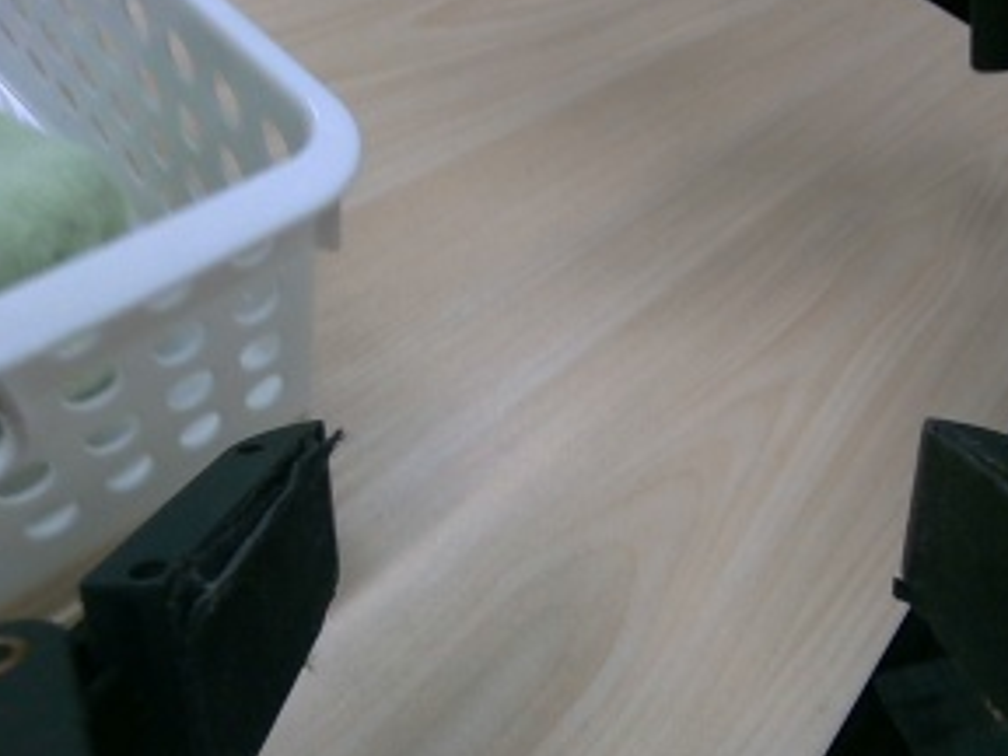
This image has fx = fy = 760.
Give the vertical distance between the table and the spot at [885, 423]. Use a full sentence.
Measured up from the table, the spot at [885, 423] is at 0.0 centimeters.
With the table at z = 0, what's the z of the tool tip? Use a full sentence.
To bring its tips level with the table, the hand must descend 7.2 centimeters.
